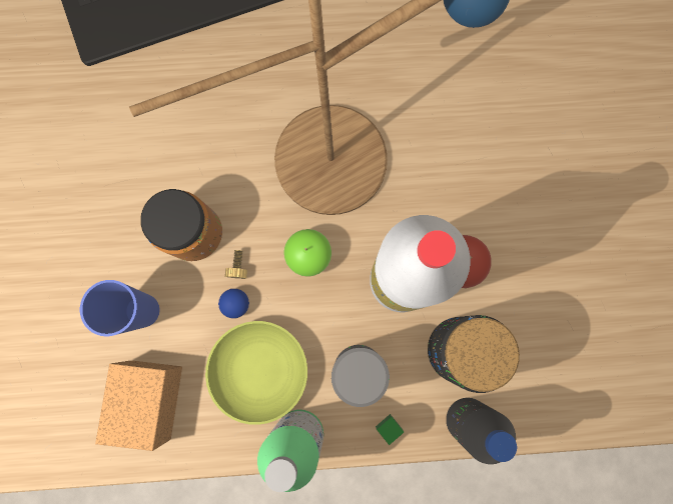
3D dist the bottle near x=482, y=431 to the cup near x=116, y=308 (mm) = 479
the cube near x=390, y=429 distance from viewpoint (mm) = 711
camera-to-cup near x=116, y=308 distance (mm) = 734
